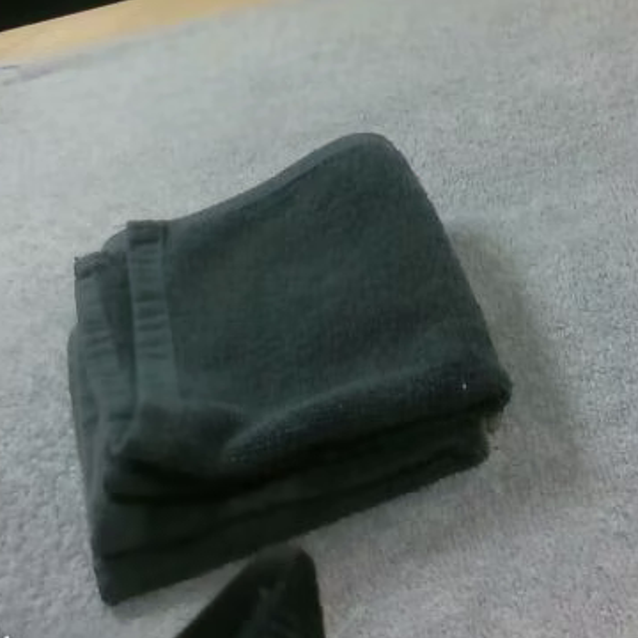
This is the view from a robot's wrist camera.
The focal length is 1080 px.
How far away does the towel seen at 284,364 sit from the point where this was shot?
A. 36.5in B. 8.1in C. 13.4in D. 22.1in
C

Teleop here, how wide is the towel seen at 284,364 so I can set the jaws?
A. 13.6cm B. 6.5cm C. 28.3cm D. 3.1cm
A

